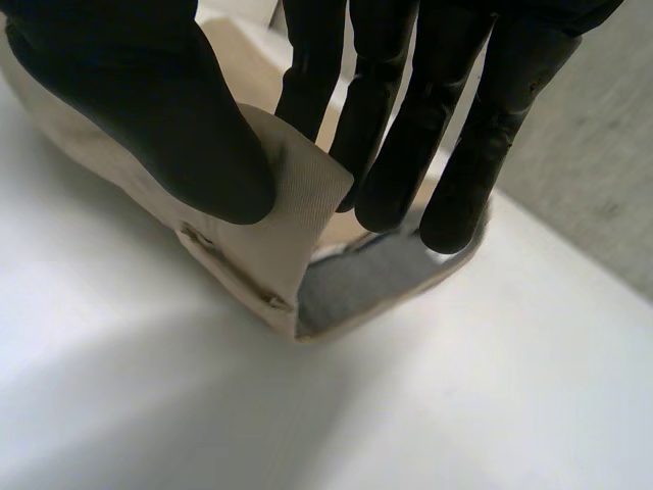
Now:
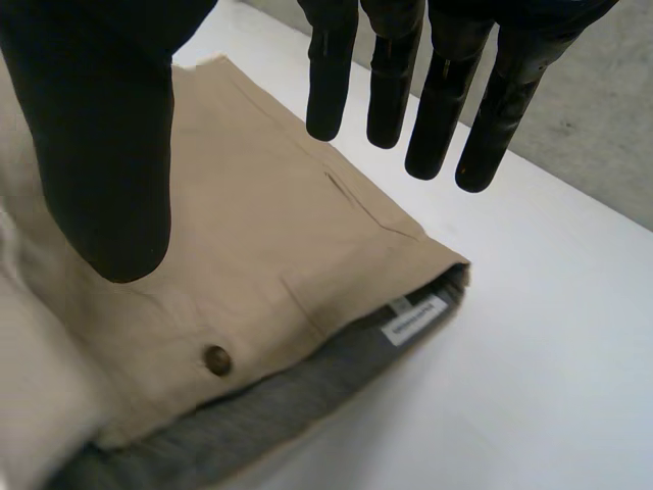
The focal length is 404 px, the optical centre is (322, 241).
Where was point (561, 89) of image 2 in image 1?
[610, 169]
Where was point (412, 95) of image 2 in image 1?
[444, 153]
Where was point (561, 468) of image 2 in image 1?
out of view
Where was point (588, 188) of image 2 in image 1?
[629, 278]
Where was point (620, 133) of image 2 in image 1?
out of view
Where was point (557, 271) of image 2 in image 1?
[635, 366]
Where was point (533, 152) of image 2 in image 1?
[570, 231]
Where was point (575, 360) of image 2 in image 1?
out of view
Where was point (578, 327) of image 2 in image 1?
out of view
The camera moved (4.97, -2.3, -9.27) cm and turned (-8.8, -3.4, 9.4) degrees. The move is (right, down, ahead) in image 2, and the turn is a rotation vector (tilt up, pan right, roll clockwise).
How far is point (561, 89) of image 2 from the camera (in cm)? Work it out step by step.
Same point in image 1: (610, 169)
Lens distortion: small
Without the rotation = (610, 169) rotated by (8.8, 3.4, -9.4) degrees = (641, 44)
Disparity in x = 641 − 561 = 80 px
Pixels from centre = 641 − 322 = 319 px
Depth = (focal length × move right − pixels from centre × move ahead) ÷ disparity = (404 × 4.97 − 319 × (-9.27)) ÷ 80 = (2007.88 − (-2957.13)) ÷ 80 = 4965.01 ÷ 80 = 62.1 cm
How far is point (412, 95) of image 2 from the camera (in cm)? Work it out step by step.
Same point in image 1: (444, 153)
Lens distortion: small
Without the rotation = (444, 153) rotated by (8.8, 3.4, -9.4) degrees = (455, 60)
Disparity in x = 455 − 412 = 43 px
Pixels from centre = 455 − 322 = 133 px
Depth = (focal length × move right − pixels from centre × move ahead) ÷ disparity = (404 × 4.97 − 133 × (-9.27)) ÷ 43 = (2007.88 − (-1232.91)) ÷ 43 = 3240.79 ÷ 43 = 75.4 cm
